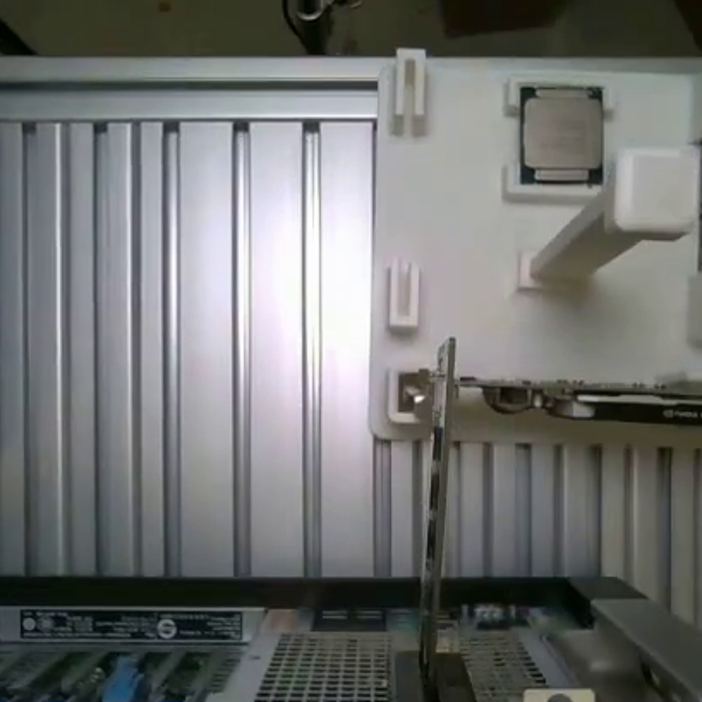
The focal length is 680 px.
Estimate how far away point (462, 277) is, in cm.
36.9
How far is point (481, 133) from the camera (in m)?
0.369
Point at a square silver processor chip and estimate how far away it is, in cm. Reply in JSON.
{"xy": [558, 115], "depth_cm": 35.8}
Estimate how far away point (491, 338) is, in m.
0.369
